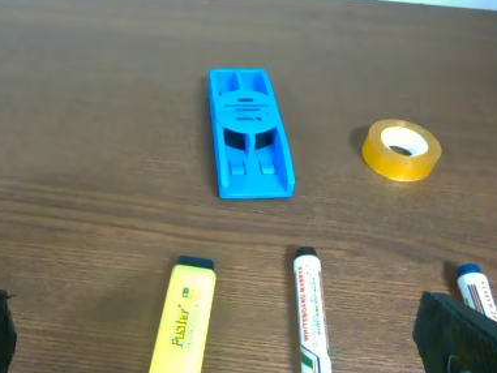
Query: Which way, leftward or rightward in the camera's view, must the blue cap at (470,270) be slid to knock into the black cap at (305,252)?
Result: leftward
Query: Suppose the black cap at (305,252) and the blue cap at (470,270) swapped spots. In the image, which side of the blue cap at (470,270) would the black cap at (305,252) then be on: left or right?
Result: right
